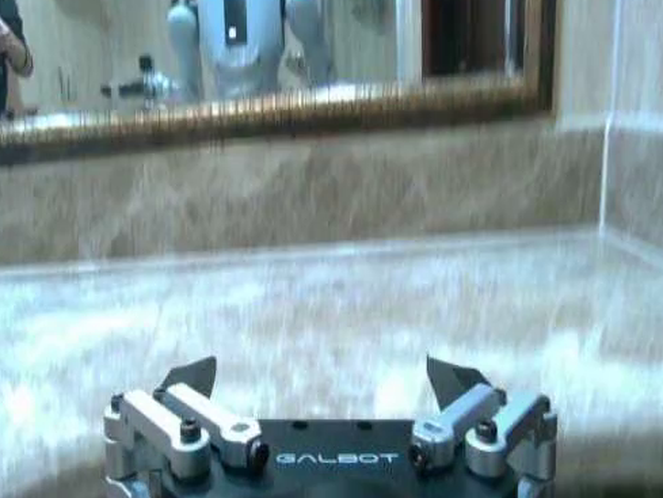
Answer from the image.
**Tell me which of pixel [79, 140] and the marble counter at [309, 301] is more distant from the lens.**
pixel [79, 140]

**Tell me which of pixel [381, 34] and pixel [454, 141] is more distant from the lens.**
pixel [454, 141]

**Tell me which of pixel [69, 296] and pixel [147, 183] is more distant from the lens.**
pixel [147, 183]

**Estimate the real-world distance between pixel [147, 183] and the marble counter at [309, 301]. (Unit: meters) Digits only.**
0.325

